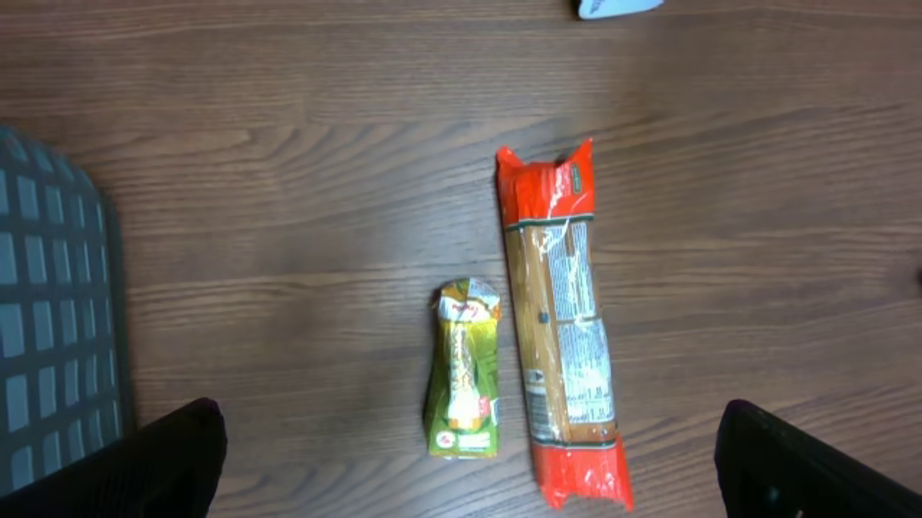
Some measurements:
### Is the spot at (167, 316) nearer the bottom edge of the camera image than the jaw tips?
No

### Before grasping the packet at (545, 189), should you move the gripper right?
Yes

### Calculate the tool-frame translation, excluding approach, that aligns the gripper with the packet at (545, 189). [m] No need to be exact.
Right: 0.06 m and down: 0.04 m

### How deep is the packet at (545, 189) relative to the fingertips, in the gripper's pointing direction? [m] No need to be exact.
0.29 m

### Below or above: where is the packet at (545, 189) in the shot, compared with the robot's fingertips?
Above

